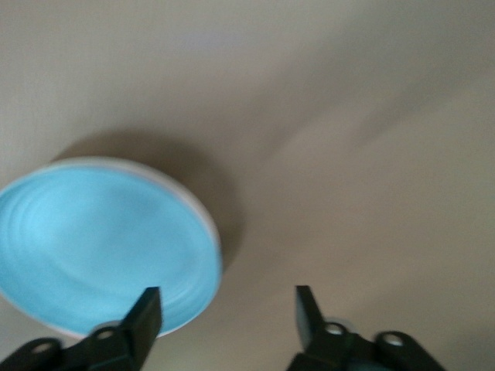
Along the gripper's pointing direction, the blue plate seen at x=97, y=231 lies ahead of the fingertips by 10.7 cm.
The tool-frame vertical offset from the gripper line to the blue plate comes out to 0.7 cm up.
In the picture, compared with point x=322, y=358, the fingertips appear higher.
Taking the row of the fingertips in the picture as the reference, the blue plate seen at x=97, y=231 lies above it.
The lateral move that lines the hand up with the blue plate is 12.6 cm to the left.
